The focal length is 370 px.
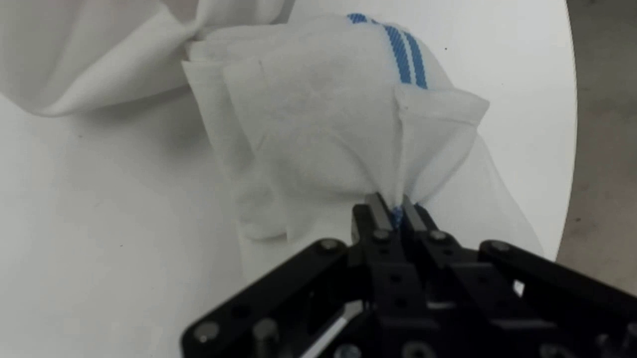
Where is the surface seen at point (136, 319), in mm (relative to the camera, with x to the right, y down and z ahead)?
(-163, 124, 324)

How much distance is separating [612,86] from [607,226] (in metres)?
0.563

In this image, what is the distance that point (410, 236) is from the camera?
0.140 metres

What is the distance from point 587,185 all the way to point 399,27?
1494 mm

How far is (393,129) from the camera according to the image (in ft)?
0.523

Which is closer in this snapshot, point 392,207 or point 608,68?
point 392,207

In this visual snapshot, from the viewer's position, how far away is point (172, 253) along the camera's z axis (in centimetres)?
31.4

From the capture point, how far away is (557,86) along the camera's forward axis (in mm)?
316

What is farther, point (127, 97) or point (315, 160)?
point (127, 97)

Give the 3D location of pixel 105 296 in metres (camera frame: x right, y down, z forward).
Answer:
(-0.185, 0.101, 0.316)

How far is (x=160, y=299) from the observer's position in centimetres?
32.3

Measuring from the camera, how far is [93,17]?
244mm

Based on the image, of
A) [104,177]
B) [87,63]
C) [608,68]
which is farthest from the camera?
[608,68]

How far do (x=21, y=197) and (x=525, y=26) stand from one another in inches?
16.83

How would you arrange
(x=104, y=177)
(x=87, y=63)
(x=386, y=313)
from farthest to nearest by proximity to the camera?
(x=104, y=177) > (x=87, y=63) > (x=386, y=313)

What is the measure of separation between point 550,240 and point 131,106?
39.0 centimetres

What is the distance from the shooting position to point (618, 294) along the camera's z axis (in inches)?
3.96

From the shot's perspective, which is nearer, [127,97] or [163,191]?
[127,97]

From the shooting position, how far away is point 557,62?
31.1 cm

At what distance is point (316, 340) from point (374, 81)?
0.356ft

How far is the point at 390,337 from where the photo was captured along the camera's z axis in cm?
7.7

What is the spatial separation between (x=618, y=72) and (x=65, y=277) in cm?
166.3

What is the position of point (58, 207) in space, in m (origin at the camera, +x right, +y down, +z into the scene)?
(-0.209, 0.022, 0.293)
